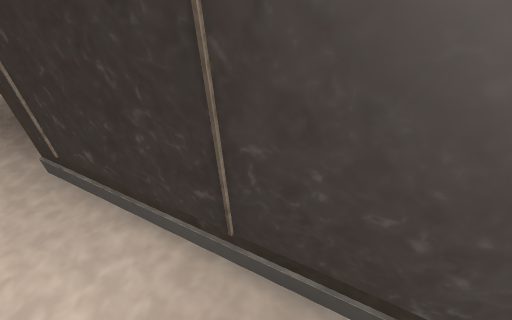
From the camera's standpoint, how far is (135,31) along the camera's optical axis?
15.17 inches

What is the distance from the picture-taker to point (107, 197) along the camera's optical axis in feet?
2.657

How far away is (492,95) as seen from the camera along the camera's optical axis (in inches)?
9.28

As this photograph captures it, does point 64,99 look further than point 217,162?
Yes

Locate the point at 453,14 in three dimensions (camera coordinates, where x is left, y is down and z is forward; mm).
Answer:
(-151, -111, 218)

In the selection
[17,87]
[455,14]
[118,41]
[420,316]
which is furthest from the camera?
[17,87]

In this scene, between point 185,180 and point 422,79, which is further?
point 185,180

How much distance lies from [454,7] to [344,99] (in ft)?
0.374

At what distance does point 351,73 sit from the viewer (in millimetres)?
280

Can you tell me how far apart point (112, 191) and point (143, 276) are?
0.259 metres

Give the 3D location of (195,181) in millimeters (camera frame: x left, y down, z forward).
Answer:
(113, 40, 533)

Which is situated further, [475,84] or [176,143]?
[176,143]

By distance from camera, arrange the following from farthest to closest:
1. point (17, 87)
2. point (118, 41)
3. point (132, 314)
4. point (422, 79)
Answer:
point (17, 87) > point (132, 314) > point (118, 41) > point (422, 79)

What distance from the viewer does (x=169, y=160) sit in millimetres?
534

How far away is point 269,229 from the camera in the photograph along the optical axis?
1.665 feet

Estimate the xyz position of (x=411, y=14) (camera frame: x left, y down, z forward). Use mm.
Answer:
(-126, -118, 230)

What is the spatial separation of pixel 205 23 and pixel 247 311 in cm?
52.9

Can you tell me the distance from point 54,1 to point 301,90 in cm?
40.5

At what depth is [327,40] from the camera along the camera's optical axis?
0.895ft

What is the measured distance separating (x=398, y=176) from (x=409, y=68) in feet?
0.405

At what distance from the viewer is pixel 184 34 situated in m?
0.349

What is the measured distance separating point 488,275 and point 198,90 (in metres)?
0.430

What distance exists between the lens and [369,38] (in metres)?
0.255
